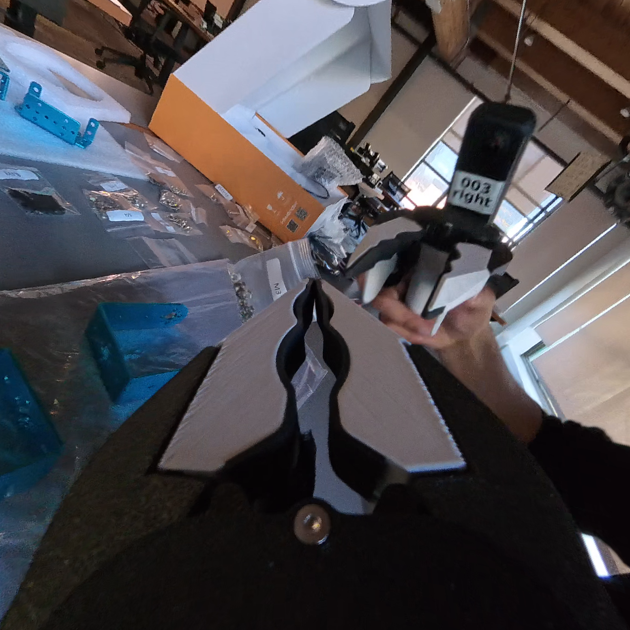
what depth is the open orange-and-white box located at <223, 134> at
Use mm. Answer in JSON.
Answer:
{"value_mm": 477}
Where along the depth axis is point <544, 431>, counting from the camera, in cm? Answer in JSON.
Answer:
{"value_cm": 34.9}
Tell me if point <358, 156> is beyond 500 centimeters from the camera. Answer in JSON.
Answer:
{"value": false}
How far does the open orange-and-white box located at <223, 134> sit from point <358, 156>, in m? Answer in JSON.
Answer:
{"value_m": 2.791}
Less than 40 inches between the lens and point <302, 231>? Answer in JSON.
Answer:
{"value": true}
